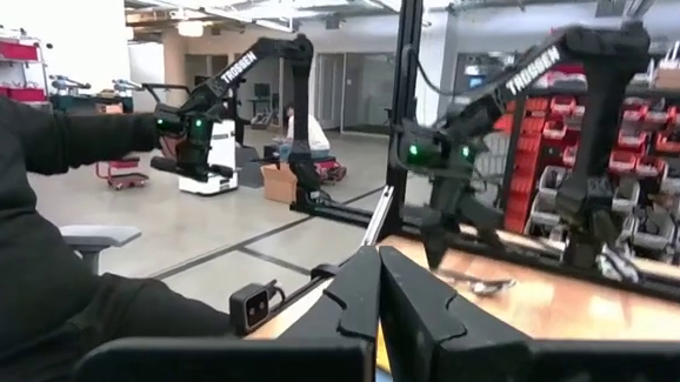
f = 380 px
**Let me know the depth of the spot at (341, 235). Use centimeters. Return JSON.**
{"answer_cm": 271.4}

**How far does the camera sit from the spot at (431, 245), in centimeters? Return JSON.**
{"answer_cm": 58.9}

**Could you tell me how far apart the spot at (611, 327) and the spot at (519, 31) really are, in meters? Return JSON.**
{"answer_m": 4.367}

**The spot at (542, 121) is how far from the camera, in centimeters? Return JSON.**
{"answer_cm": 207.6}

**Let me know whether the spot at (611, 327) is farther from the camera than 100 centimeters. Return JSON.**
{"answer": false}

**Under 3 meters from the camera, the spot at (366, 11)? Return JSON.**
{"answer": false}

